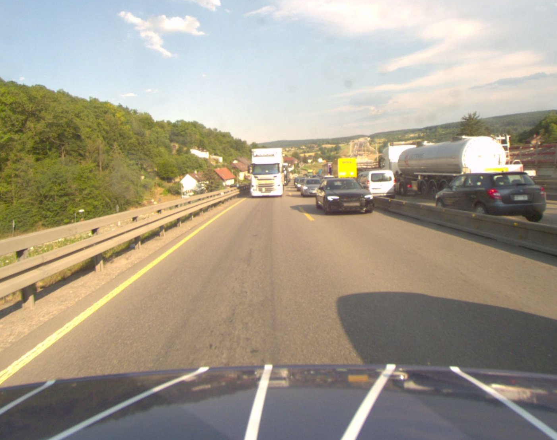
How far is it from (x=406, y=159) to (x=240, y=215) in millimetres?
13432

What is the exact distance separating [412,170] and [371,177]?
4.28 meters

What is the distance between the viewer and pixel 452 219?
977 centimetres

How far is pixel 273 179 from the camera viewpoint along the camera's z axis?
28047 mm

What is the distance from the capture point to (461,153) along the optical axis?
1706cm

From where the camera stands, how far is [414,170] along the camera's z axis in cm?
2293

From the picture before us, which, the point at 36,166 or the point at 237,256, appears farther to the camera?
the point at 36,166

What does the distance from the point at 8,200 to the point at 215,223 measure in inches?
2462

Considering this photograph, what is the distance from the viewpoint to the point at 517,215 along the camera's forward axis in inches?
374

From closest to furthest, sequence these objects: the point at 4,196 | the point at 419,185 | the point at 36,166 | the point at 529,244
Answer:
the point at 529,244 → the point at 419,185 → the point at 4,196 → the point at 36,166

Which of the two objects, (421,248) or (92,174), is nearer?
(421,248)

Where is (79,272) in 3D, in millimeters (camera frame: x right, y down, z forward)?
(-2936, 754, 5373)

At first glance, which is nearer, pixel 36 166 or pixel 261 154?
pixel 261 154

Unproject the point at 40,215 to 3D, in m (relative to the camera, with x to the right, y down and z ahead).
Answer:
(-40.45, -0.93, 60.83)

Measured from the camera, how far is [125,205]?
77.9m

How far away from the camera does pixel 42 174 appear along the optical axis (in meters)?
59.7

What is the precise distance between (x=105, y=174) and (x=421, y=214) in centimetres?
7154

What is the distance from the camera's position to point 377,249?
820 cm

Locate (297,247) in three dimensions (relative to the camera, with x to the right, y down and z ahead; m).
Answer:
(0.43, 0.62, 8.72)

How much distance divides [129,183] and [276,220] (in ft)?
223

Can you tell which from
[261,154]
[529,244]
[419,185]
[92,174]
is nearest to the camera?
[529,244]

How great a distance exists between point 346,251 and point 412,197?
666 inches

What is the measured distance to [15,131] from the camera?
58087mm
